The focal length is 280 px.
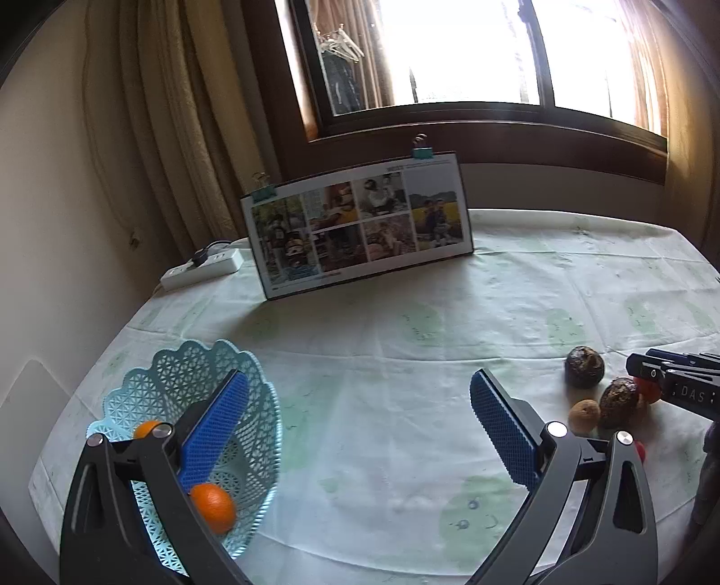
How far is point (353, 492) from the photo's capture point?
0.15 meters

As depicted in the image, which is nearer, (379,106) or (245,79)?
(245,79)

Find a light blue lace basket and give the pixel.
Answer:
(194, 396)

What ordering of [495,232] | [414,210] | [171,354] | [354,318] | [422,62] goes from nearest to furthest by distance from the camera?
[171,354]
[354,318]
[414,210]
[495,232]
[422,62]

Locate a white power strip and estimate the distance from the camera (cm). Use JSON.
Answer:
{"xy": [203, 270], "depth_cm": 45.8}

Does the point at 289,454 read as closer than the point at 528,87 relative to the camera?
Yes

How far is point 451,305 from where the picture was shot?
0.939 feet

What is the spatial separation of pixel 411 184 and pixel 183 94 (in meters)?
0.66

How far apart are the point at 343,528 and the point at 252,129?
85.3 cm

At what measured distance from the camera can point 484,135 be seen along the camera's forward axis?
57.2 centimetres

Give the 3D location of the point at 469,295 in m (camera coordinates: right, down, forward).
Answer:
(0.126, 0.001, 0.293)

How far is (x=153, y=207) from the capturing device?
0.68m

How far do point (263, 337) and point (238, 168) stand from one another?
0.58 metres

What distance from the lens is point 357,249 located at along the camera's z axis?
0.35m

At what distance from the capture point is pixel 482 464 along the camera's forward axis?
148 millimetres

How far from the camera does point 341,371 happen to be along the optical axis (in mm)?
244

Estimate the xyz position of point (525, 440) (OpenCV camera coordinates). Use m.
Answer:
(0.049, 0.043, 0.062)

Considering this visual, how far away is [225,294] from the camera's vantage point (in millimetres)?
404

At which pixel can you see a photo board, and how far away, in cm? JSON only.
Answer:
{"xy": [356, 224], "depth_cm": 34.4}

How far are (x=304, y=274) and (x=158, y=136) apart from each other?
709 mm
